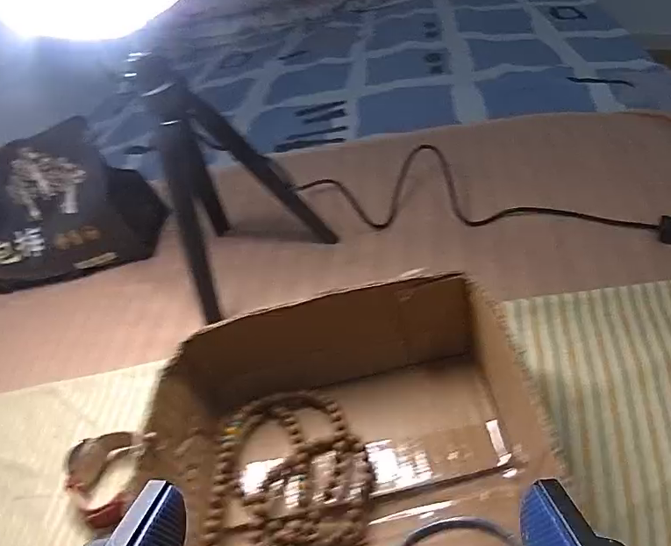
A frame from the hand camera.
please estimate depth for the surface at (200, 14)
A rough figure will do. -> Measured from the camera, the surface at (200, 14) is 98 centimeters away.
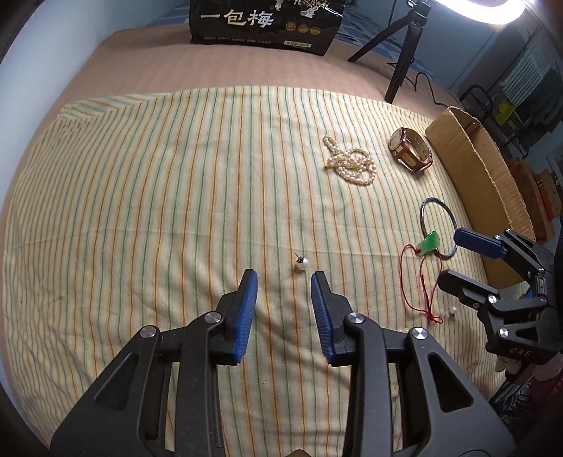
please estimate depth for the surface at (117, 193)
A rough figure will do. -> Measured from the camera, the surface at (117, 193) is 13 centimeters away.
